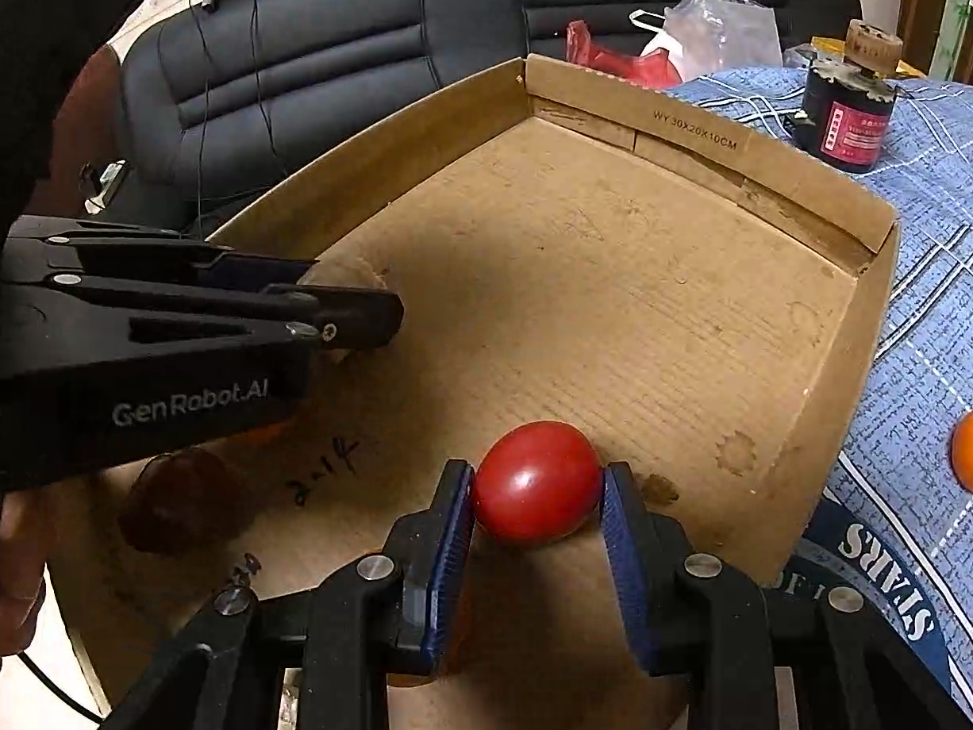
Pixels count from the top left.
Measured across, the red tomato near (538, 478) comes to 30 mm.
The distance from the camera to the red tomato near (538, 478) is 105 mm.
